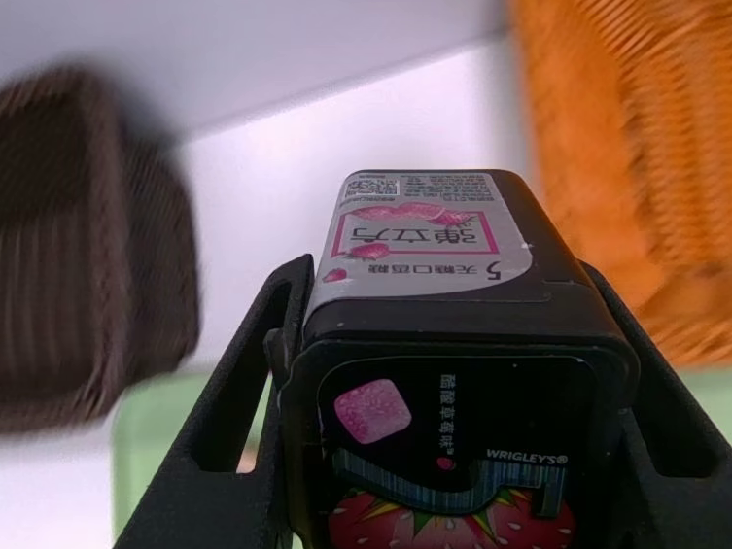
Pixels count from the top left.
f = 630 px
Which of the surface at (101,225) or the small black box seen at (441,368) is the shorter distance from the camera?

The small black box seen at (441,368)

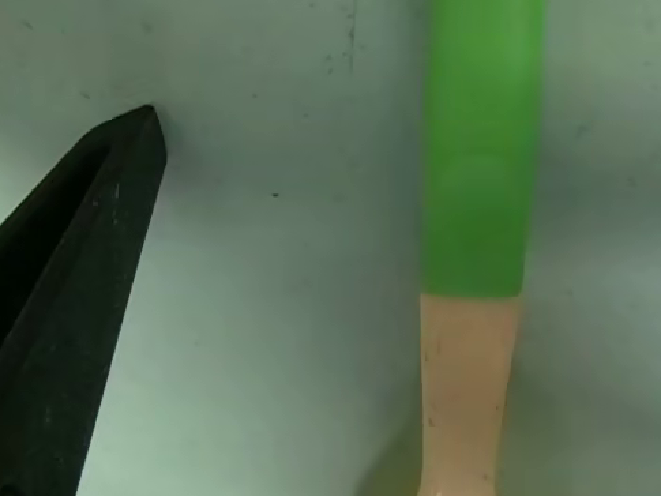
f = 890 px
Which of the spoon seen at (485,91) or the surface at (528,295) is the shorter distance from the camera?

The spoon seen at (485,91)

